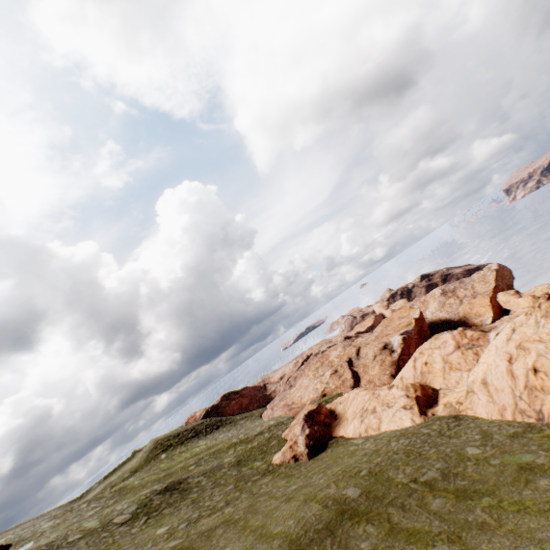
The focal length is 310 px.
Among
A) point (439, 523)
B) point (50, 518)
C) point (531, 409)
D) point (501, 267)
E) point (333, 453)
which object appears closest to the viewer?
point (439, 523)

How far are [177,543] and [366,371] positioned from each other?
40.3 metres

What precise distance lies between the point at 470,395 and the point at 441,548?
15122 millimetres

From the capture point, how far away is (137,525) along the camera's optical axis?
76.3ft

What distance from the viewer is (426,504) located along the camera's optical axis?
45.0 ft

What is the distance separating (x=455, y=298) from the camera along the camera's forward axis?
73426 millimetres

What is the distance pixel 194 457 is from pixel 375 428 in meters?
29.3

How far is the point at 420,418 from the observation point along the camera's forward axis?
984 inches

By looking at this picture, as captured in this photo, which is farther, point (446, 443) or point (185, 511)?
point (185, 511)

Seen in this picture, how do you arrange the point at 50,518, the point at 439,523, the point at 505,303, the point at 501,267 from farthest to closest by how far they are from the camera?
the point at 501,267
the point at 505,303
the point at 50,518
the point at 439,523

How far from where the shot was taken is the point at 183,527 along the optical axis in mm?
21055

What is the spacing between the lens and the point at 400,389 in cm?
2884

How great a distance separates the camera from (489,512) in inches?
469

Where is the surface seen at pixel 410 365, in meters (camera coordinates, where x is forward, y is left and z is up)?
(35.07, -15.58, -10.52)

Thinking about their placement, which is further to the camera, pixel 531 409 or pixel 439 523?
pixel 531 409

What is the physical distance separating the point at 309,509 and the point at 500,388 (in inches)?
583

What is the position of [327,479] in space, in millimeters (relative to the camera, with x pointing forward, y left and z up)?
(19382, -3392, -13131)

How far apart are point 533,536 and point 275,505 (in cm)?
1398

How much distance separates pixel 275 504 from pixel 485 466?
12.6 metres

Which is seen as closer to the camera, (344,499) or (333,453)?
(344,499)

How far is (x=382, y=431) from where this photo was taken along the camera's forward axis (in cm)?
2718

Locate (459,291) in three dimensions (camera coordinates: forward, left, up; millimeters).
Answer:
(74024, -44533, -4245)

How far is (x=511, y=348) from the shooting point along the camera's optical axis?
20341 millimetres
